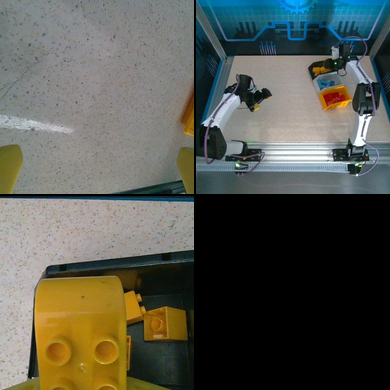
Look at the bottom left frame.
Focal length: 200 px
Question: Tell me whether the black bin at x=122, y=267 is left or right of the end effector.
Answer: right

Question: How far forward until the jaws are level with the black bin at x=122, y=267? [cm] Just the number.
Answer: 10.4

Question: How far above or below the gripper's pointing line does the black bin at x=122, y=267 sit in the in-hand camera? [cm] Just the number. Positive means up.
Answer: 3.0

